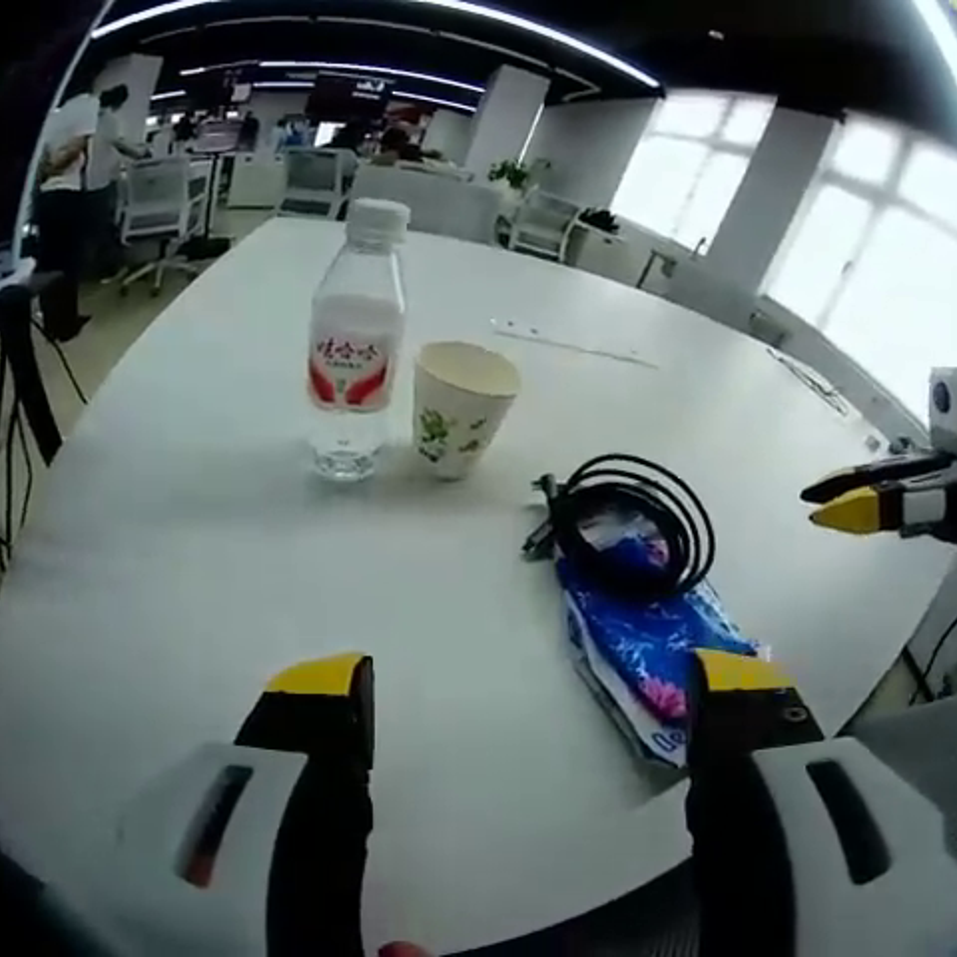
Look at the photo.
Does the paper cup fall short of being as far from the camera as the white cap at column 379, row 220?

no

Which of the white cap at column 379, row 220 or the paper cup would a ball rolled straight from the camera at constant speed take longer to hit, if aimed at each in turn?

the paper cup

